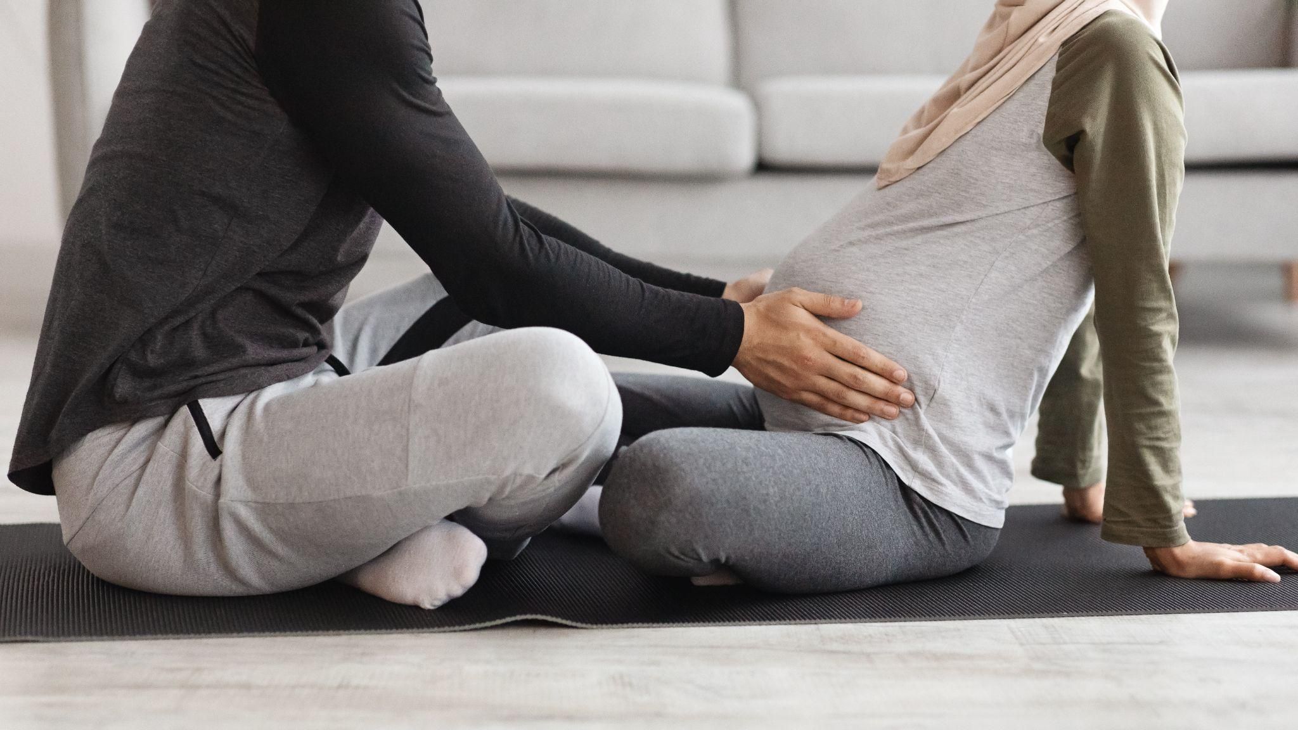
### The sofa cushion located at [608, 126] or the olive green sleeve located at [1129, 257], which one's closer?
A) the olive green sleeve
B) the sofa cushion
A

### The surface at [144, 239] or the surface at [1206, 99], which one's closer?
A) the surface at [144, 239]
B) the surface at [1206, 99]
A

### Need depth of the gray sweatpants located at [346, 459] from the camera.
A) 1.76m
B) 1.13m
A

